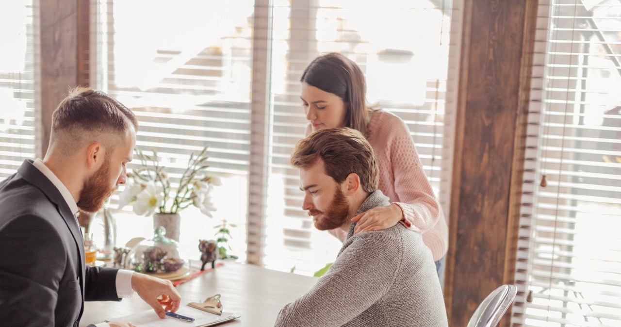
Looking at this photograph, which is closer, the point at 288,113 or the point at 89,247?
the point at 89,247

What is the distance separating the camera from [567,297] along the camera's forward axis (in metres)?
2.48

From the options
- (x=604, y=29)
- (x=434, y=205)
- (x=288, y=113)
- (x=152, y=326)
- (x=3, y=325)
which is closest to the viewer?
(x=3, y=325)

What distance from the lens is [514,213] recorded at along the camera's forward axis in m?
2.53

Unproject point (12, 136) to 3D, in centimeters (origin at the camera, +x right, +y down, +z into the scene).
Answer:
(-171, -15, 324)

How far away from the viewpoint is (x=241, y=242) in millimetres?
3012

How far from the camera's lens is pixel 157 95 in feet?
9.98

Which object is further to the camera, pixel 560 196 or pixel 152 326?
pixel 560 196

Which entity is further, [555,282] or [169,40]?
[169,40]

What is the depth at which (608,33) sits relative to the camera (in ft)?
7.68

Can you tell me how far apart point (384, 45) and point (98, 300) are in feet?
5.44

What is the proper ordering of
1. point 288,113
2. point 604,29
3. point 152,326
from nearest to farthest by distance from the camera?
point 152,326, point 604,29, point 288,113

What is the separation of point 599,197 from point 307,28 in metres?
1.52

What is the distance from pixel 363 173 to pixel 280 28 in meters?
1.41

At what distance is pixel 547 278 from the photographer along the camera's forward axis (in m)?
2.52

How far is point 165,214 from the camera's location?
7.81 ft

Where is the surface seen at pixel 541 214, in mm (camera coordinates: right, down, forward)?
(1029, 226, 2518)

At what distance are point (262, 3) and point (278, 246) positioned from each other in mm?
1228

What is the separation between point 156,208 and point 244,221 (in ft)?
2.15

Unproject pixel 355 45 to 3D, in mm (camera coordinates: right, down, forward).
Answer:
(213, -561, 2680)

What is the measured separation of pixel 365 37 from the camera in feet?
8.73

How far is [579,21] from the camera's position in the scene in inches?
93.5

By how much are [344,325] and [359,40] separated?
5.14 feet
